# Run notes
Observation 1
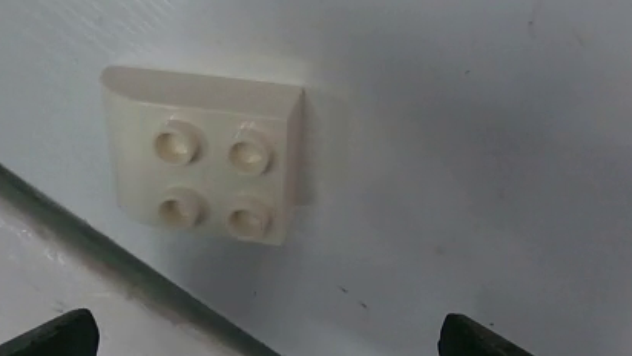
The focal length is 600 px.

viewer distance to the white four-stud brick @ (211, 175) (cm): 14.2
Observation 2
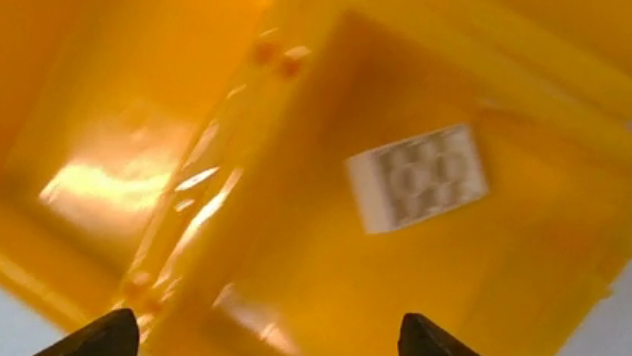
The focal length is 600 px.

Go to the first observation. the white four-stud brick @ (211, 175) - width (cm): 4.6
